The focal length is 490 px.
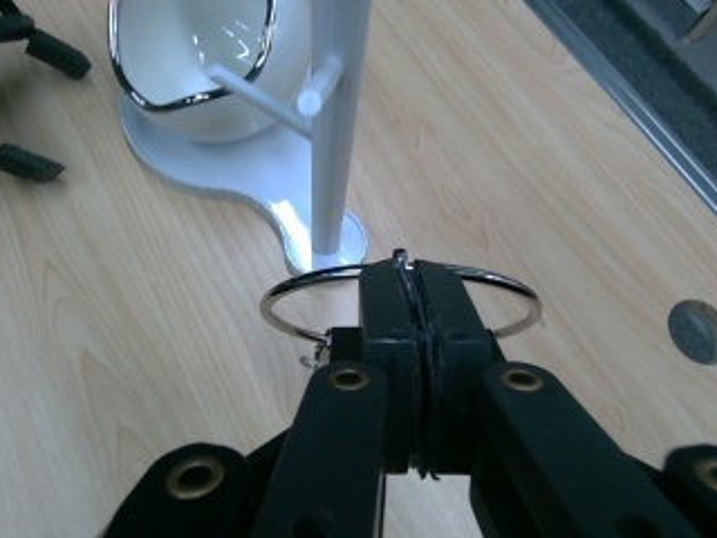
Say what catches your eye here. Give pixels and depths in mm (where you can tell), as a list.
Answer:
- ring (274, 301)
- post (337, 110): 198 mm
- bowl (191, 57): 364 mm
- small grey disc (700, 332): 366 mm

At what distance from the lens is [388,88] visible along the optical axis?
416mm

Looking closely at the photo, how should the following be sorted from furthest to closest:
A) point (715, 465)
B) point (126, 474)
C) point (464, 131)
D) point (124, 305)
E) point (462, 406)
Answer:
1. point (464, 131)
2. point (124, 305)
3. point (126, 474)
4. point (462, 406)
5. point (715, 465)

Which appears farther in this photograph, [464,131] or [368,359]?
[464,131]

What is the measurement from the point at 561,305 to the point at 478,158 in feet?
0.443

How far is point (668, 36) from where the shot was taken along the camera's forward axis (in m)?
1.339

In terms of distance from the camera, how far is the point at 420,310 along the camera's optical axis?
94 millimetres

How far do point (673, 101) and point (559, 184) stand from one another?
3.757ft

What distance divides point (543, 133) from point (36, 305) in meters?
0.407

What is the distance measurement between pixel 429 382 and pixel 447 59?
1.352 ft

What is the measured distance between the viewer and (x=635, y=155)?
413 mm

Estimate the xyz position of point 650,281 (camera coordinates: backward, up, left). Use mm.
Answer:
(-371, -9, -225)

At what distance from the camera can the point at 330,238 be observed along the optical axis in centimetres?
32.1

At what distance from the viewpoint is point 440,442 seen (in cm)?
8.2

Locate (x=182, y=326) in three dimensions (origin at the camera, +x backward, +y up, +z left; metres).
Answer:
(-0.327, -0.038, 0.118)

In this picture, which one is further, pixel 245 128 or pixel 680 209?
pixel 680 209

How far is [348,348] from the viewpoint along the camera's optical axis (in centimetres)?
9.2

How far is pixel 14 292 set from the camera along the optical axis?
326 mm
